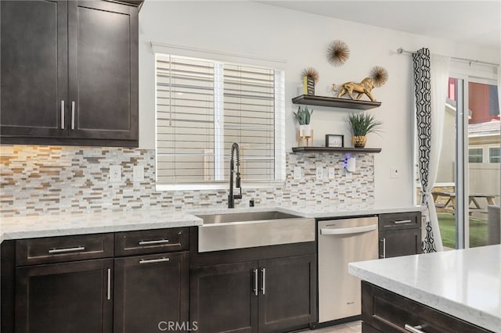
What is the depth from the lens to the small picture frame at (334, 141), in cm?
361.9
